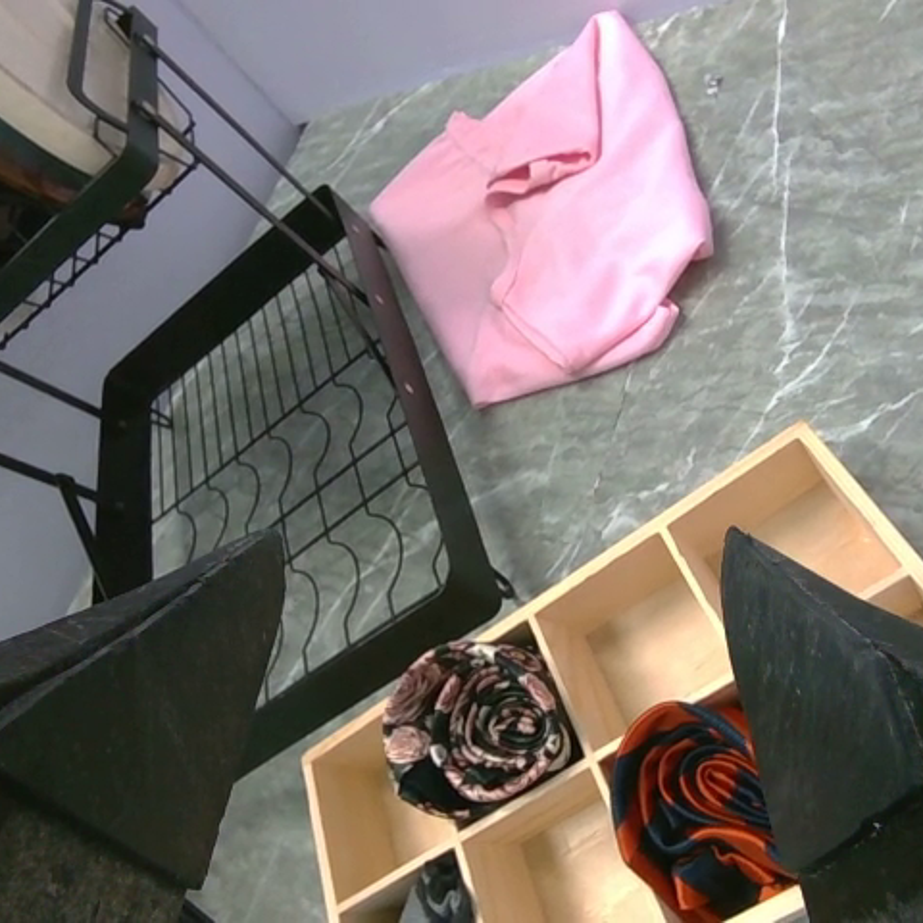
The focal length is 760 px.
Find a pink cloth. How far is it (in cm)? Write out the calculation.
Location: (545, 225)
Endpoints: (413, 295), (687, 150)
Size in the image = √((687 - 413)² + (295 - 150)²) = 310 px
True size ≈ 22.6 cm
Depth = focal length · true size / size in the image = 760 · 22.6 / 310 = 55.4 cm
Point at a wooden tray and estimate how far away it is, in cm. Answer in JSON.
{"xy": [627, 633], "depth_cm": 38.6}
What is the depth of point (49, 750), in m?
0.078
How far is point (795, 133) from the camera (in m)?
0.472
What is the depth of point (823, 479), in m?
0.337
